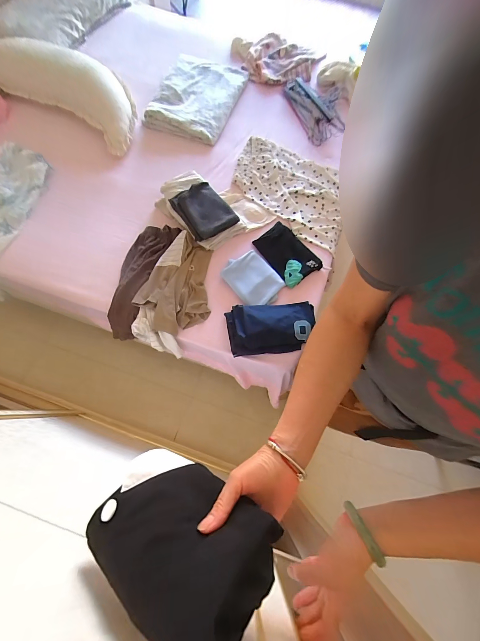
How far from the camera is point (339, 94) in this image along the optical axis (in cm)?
128.0

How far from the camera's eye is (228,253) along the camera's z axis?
39.74 inches

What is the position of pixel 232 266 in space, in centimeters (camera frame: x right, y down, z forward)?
(-2.8, -19.5, 94.8)

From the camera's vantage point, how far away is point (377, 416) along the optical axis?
1.589ft

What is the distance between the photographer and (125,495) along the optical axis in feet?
1.047

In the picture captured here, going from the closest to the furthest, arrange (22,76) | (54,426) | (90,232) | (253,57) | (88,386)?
(54,426)
(90,232)
(22,76)
(253,57)
(88,386)

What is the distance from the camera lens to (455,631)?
0.977 meters

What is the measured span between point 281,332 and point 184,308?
0.344 metres

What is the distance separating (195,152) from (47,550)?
4.610 ft

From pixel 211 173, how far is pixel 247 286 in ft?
1.894

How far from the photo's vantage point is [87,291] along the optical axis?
92.8cm

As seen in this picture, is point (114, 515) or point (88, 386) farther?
point (88, 386)

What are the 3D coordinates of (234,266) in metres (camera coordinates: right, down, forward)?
(-0.018, -0.195, 0.948)

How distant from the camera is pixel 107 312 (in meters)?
0.908

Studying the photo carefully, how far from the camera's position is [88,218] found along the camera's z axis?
94.8cm

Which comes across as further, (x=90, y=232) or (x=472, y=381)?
(x=90, y=232)

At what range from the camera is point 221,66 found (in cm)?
127.7

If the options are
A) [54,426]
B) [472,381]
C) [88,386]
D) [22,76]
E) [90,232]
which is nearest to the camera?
[472,381]

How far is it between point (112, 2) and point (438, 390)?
6.709 ft

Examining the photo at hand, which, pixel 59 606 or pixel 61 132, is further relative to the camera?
pixel 61 132

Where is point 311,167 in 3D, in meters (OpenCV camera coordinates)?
(0.318, -0.683, 1.165)

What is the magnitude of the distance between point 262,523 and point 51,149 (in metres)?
1.533

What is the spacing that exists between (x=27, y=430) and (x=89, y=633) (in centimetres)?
60.0
